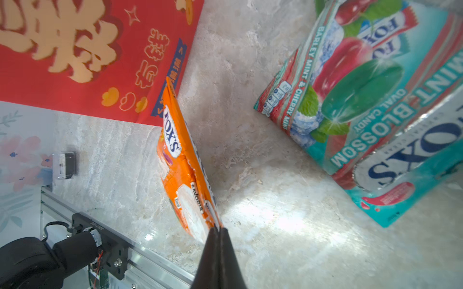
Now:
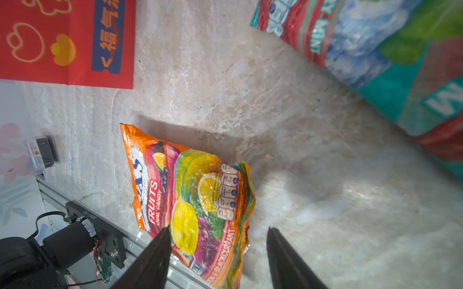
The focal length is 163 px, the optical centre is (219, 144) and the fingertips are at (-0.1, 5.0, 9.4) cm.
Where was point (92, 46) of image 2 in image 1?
[155, 102]
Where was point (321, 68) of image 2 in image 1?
[288, 136]
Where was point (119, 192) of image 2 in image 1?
[136, 205]
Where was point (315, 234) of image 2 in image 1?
[287, 236]
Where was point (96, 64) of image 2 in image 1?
[154, 112]
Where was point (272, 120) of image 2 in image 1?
[262, 159]
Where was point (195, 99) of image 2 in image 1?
[215, 140]
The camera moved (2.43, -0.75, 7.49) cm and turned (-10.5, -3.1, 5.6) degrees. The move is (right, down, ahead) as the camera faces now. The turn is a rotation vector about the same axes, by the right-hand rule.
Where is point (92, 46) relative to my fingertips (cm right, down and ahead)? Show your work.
Same point in image 1: (155, 102)
Lens distortion: small
With the camera's turn undone = (155, 102) rotated by (10.5, 3.1, -5.6) degrees = (156, 76)
Shift in x = 156 - 92 = 64 px
Pixels from centre = 156 - 219 = -63 px
Depth = (focal length * move right - pixels from centre * move ahead) / shift = (163 * 2.43 - (-63) * 7.49) / 64 = (396.09 - (-471.87)) / 64 = 867.96 / 64 = 13.6 cm
Right of the camera: about -10.6 cm
Down from the camera: about -7.7 cm
Offset = (right, down, depth) - fingertips = (-10.6, -7.7, 13.6) - (-0.1, 5.0, 9.4) = (-10.5, -12.7, 4.2) cm
Between the fingers? no
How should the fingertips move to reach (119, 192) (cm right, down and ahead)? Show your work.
Same point in image 1: (136, 205)
Lens distortion: small
With the camera's turn undone = (136, 205) rotated by (10.5, 3.1, -5.6) degrees = (155, 178)
Shift in x = 155 - 119 = 36 px
Pixels from centre = 155 - 219 = -64 px
Depth = (focal length * move right - pixels from centre * move ahead) / shift = (163 * 2.43 - (-64) * 7.49) / 36 = (396.09 - (-479.36)) / 36 = 875.45 / 36 = 24.3 cm
Right of the camera: about -14.8 cm
Down from the camera: about 6.7 cm
Offset = (right, down, depth) - fingertips = (-14.8, 6.7, 24.3) - (-0.1, 5.0, 9.4) = (-14.7, 1.7, 14.9) cm
Between the fingers? no
